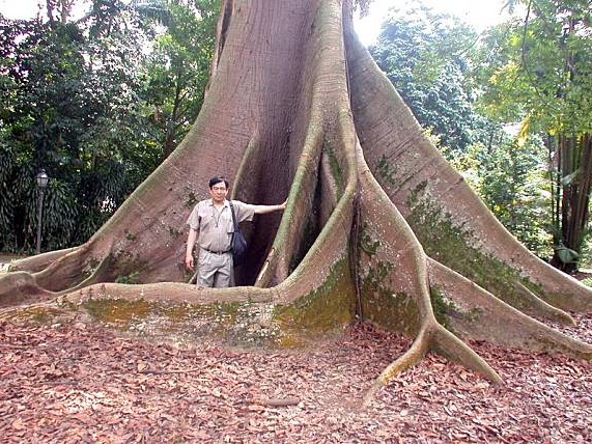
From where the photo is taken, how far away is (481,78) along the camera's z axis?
9673 mm

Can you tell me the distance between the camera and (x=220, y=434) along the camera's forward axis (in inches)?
110

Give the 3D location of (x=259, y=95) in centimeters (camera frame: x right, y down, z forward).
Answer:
(-44, -153, 615)

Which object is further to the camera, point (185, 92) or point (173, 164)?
point (185, 92)

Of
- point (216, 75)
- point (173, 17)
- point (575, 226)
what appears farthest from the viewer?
point (173, 17)

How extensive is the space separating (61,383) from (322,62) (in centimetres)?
435

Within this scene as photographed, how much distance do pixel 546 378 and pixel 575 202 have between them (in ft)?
39.0

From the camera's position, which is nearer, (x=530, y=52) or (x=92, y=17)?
(x=530, y=52)

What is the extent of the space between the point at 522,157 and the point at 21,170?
48.4 feet

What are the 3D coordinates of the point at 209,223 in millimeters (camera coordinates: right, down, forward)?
(-806, 15, 4749)

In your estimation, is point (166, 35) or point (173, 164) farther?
point (166, 35)

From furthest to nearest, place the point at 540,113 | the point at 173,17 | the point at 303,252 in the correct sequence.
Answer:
the point at 173,17, the point at 540,113, the point at 303,252

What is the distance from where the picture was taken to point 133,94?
53.1ft

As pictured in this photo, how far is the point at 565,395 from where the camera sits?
3.60 meters

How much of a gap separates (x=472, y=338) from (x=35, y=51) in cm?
1553

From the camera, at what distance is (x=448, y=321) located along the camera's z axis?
4.57m

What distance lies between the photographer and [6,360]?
133 inches

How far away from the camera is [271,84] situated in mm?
6274

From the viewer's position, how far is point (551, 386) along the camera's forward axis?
12.2 ft

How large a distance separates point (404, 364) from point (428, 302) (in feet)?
2.42

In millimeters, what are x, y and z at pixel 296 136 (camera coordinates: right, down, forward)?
(0, -1027, 6106)

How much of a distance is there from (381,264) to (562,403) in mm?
1835

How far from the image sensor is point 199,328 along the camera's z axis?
12.9ft
